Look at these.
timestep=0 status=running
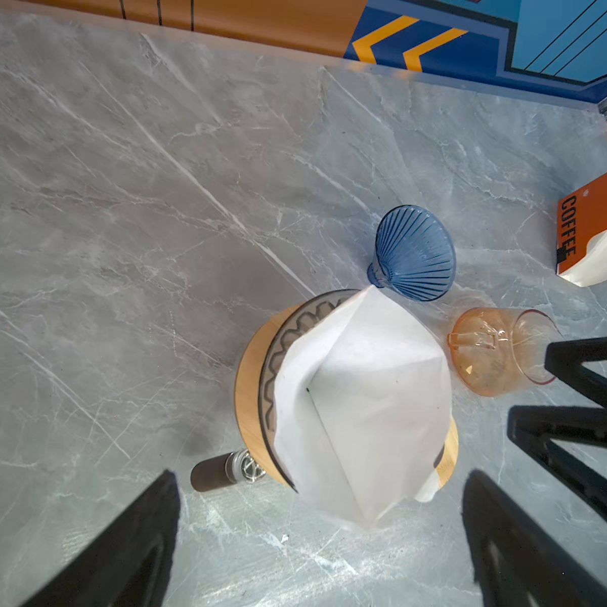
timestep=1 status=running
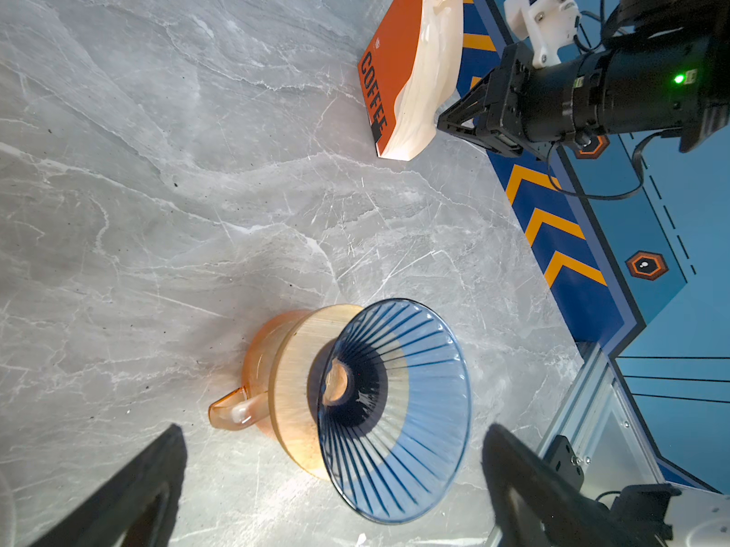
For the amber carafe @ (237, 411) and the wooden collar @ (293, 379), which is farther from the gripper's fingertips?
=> the amber carafe
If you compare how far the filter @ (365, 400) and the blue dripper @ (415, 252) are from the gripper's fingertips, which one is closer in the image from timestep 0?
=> the filter
